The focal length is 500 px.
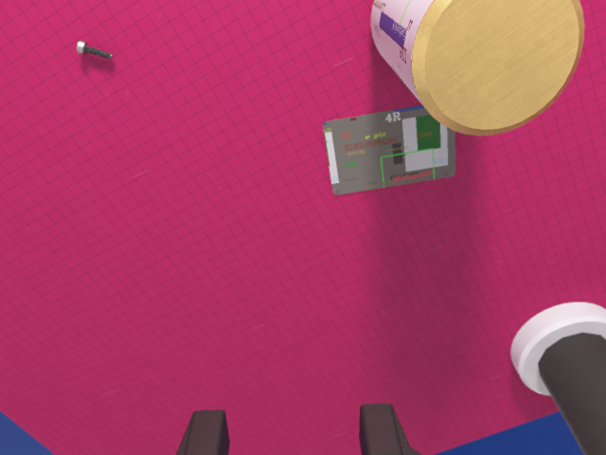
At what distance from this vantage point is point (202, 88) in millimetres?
313

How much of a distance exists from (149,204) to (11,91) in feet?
0.356

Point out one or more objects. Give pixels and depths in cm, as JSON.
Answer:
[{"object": "card", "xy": [388, 150], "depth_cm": 33.5}, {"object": "can", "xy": [481, 57], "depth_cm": 18.9}, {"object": "bolt", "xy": [92, 50], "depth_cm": 29.5}]

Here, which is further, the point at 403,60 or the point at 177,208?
the point at 177,208

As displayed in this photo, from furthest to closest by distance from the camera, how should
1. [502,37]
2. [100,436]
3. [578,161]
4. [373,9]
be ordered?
[100,436]
[578,161]
[373,9]
[502,37]

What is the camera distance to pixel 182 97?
0.315m

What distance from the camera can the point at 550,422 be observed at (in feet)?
4.903

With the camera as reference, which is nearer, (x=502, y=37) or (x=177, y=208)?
(x=502, y=37)

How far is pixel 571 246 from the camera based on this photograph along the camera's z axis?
37.8 cm

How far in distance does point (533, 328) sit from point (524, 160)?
147 millimetres

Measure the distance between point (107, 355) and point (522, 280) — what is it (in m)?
0.348

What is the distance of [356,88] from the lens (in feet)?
1.033

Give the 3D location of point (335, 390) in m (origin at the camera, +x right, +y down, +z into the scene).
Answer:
(0.030, 0.147, 0.448)

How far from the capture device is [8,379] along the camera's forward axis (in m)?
0.433

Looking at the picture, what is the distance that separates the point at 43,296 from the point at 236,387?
17.8cm

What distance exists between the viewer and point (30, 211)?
35.3 centimetres

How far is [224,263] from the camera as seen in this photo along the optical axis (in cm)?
37.8

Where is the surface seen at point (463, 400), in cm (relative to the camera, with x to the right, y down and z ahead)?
(14.8, 16.0, 45.9)
